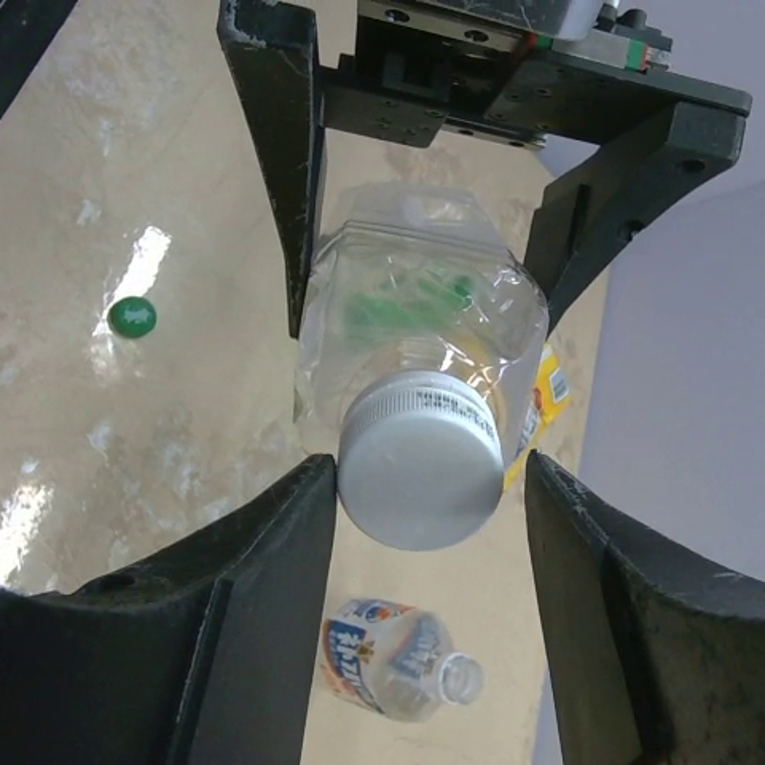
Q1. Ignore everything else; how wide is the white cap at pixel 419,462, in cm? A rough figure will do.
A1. approximately 4 cm

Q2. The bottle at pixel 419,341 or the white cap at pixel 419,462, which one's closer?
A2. the white cap

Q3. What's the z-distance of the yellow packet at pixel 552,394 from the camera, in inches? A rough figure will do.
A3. approximately 30 in

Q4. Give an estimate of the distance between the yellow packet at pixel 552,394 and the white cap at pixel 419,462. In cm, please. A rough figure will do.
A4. approximately 63 cm

